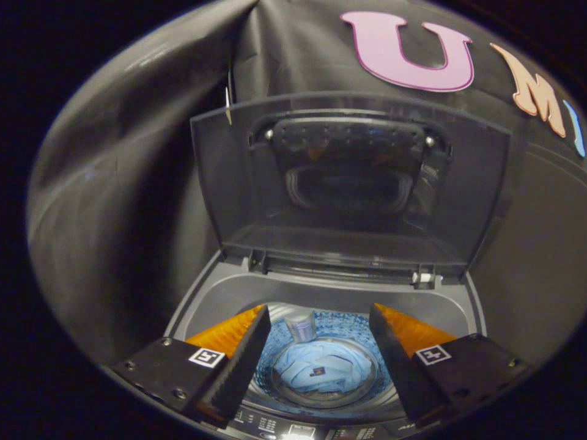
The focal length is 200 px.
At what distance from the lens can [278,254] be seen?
0.948 feet

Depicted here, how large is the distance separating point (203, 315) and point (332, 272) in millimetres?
201

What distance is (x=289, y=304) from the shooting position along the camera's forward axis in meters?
0.277

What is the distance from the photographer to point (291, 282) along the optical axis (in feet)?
0.849

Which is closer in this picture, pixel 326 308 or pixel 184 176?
pixel 326 308

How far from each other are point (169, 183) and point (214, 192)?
0.521 ft

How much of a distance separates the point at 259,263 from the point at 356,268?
5.63 inches

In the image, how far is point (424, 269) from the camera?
23.3 cm

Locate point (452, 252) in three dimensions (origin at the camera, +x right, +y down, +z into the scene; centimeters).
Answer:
(21.6, 5.0, 20.9)

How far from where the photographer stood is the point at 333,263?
0.885 feet

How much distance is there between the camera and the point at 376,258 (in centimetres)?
25.5

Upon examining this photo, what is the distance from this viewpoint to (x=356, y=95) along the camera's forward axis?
148 mm

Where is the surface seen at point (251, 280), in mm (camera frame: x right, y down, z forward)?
(-64, 100, 277)

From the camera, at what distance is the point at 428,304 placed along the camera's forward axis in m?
0.201

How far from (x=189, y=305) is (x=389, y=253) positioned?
0.296m

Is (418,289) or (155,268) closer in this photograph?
(418,289)

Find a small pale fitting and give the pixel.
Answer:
(301, 326)
